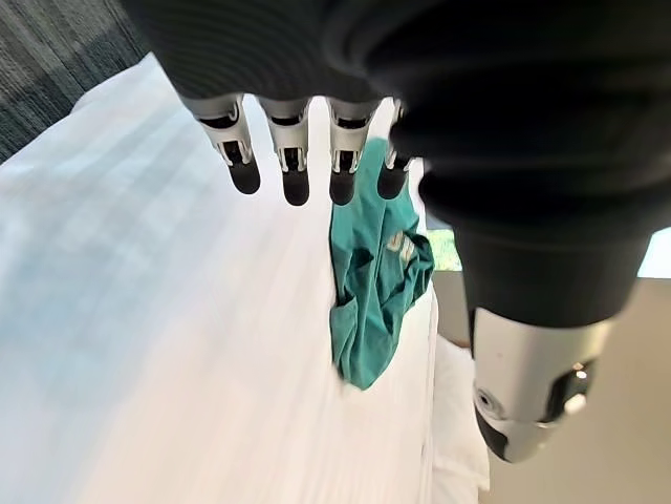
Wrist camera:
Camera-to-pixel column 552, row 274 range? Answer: 5.8 cm
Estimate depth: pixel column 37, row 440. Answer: 14.4 cm
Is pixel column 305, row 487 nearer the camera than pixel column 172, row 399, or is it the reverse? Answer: pixel column 172, row 399
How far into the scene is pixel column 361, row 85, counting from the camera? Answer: 6.8 cm
